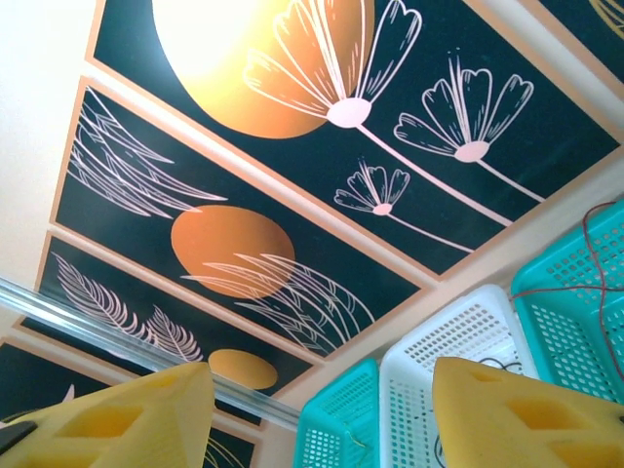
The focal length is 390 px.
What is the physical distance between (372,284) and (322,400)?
30.2cm

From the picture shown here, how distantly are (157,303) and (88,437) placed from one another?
821 mm

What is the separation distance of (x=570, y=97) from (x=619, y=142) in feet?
0.306

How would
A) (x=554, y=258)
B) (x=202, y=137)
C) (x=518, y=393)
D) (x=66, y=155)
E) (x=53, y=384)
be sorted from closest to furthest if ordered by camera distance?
(x=518, y=393) < (x=554, y=258) < (x=202, y=137) < (x=66, y=155) < (x=53, y=384)

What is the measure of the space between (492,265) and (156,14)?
597 mm

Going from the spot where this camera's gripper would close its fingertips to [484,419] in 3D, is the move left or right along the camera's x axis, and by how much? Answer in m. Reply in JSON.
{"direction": "right", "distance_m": 0.028}

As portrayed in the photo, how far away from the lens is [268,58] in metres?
0.468

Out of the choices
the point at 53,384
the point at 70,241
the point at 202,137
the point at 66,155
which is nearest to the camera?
the point at 202,137

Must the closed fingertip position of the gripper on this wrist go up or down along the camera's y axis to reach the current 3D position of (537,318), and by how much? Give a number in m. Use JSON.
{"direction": "down", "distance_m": 0.066}

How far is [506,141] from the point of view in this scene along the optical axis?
493 millimetres

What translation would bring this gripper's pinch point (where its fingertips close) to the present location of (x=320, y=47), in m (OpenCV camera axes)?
(0.008, -0.259, 0.358)

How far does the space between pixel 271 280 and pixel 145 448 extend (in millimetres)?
670

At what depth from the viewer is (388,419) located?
1.990ft

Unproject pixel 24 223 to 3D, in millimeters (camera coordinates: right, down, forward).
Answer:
(-545, -27, 724)

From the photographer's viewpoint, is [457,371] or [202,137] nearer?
[457,371]

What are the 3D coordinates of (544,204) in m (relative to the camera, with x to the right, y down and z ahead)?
(0.330, -0.048, 0.542)

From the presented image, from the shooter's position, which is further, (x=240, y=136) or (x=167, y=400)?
(x=240, y=136)

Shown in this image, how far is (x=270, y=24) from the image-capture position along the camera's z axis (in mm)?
443

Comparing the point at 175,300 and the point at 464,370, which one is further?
the point at 175,300

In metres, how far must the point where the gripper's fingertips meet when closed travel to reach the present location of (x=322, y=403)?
0.796

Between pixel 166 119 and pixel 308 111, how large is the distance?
20.5 centimetres

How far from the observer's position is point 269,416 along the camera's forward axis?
101.5 centimetres

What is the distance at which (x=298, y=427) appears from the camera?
81.4 centimetres

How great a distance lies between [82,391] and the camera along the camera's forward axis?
0.827m

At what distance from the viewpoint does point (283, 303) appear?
767 millimetres

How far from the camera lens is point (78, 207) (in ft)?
2.216

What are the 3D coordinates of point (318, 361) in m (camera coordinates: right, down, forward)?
(0.015, 0.282, 0.881)
